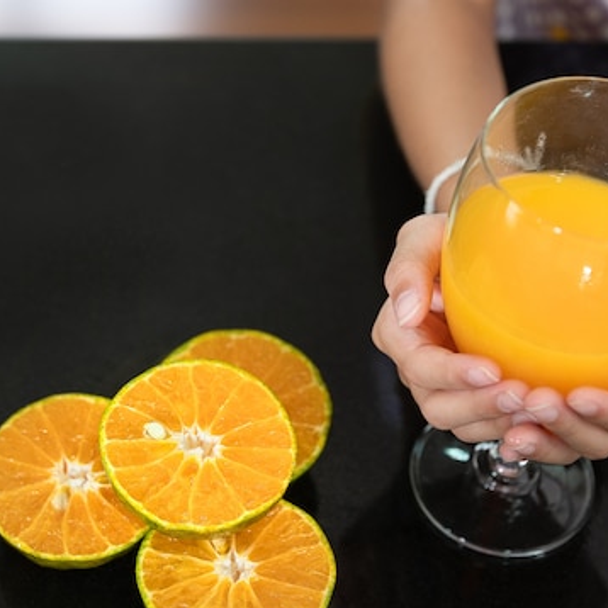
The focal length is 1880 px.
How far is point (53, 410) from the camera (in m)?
0.623
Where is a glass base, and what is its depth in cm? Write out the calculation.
Location: (498, 498)
Opposite edges: (411, 474), (586, 520)
Size in the image = sqrt((586 - 411)^2 + (520 - 474)^2) = 181 px
True size ≈ 6.1 cm
Depth = focal length * true size / size in the image = 1880 * 6.1 / 181 = 63.4 cm
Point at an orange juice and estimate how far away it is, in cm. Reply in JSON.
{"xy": [564, 281], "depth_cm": 54.5}
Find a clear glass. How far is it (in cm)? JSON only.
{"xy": [564, 284], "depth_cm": 54.6}
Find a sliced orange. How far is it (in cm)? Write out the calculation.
Location: (240, 588)
Opposite edges: (145, 607), (335, 571)
Size in the image = sqrt((335 - 145)^2 + (607 - 571)^2) = 193 px
True size ≈ 6.0 cm
Depth = focal length * true size / size in the image = 1880 * 6.0 / 193 = 58.4 cm
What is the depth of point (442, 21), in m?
0.765
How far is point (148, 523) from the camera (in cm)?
58.4
